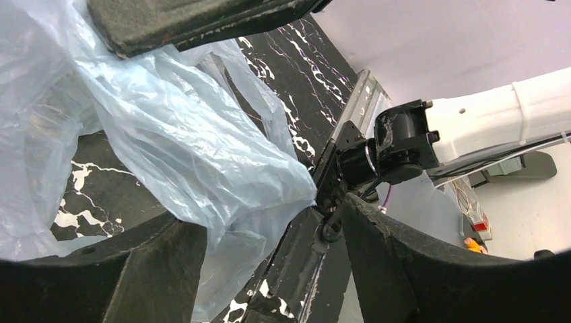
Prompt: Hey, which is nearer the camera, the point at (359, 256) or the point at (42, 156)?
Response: the point at (359, 256)

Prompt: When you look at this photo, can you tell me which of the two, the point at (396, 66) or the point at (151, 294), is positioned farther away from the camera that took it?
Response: the point at (396, 66)

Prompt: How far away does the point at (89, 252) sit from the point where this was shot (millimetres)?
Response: 73 millimeters

